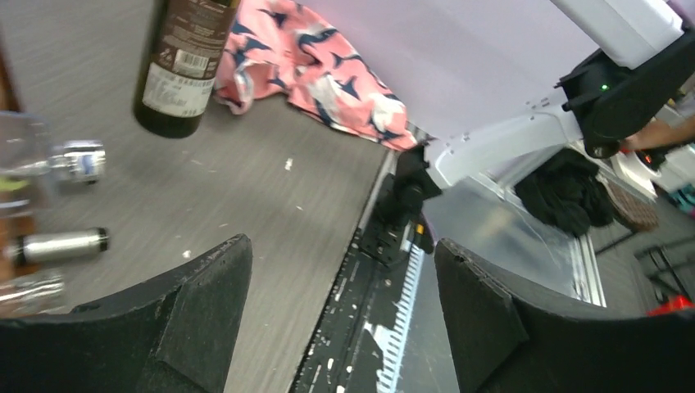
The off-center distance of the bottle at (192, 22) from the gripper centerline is 6 in left.
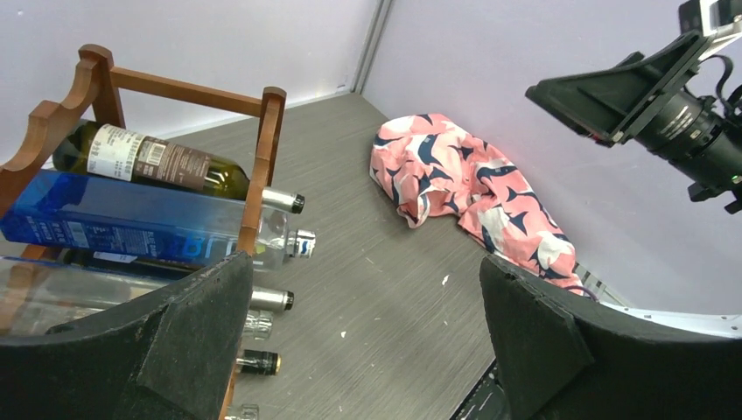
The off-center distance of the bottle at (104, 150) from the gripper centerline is 12 in left.
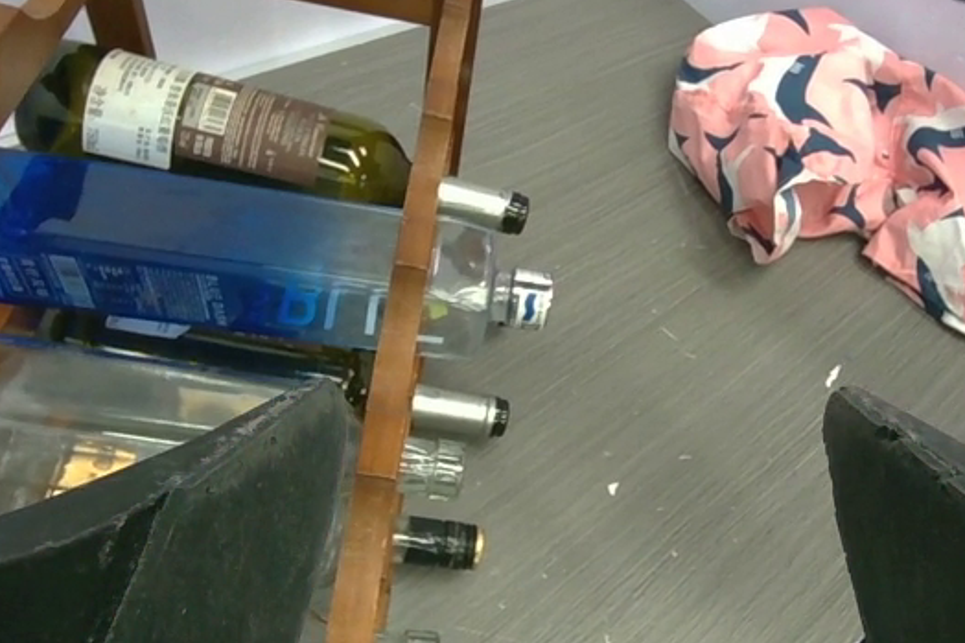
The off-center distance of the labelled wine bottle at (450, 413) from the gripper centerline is 4 in left.
